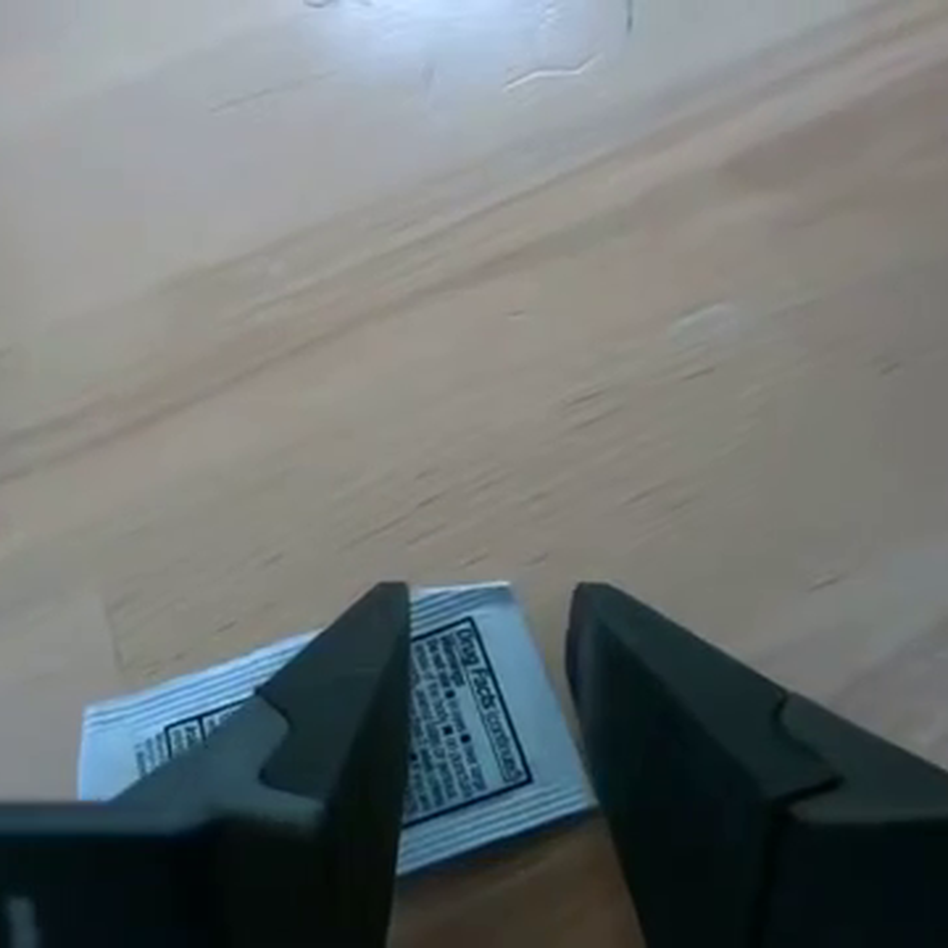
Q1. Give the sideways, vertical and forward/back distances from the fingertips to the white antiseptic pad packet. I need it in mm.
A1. left: 2 mm; down: 9 mm; back: 18 mm

